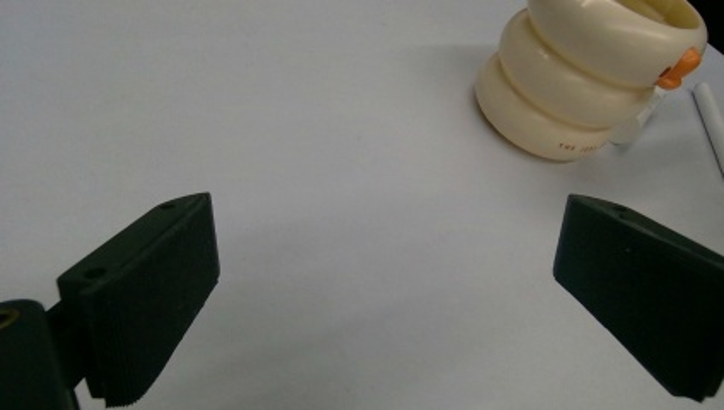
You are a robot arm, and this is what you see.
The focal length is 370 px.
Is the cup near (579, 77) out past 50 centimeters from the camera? Nope.
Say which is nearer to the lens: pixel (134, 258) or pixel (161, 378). Pixel (134, 258) sits closer.
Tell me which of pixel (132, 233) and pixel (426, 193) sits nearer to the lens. Pixel (132, 233), by the look of it.
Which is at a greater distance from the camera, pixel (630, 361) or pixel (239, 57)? Farther: pixel (239, 57)
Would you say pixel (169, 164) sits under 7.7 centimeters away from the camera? Nope.
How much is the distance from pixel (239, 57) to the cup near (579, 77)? About 20.9 centimeters, straight-line.
